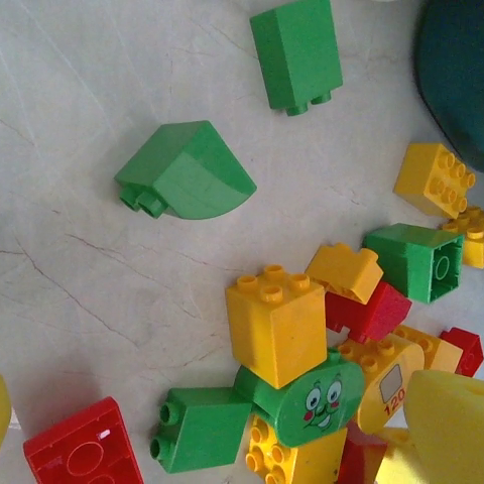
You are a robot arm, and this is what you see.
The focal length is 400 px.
Rotate the picture 270 degrees clockwise. Does the green face brick @ 319,398 end up below or above the flat red brick @ 83,459? Answer: above
After a horizontal flip of the image, would the green face brick @ 319,398 sit on the right side of the flat red brick @ 83,459? Answer: no
